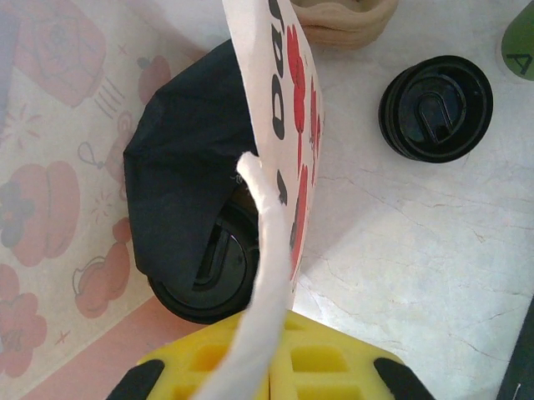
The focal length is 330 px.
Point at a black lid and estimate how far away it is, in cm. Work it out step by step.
Pixel: (436, 106)
Edges: (380, 109), (491, 109)
Apparent size = 491 - 380 = 111 px
Real size ≈ 9.3 cm
Depth = focal length × real size / apparent size = 330 × 9.3 / 111 = 27.6 cm
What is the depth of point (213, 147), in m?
0.221
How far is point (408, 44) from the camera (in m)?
0.325
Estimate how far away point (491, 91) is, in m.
0.279
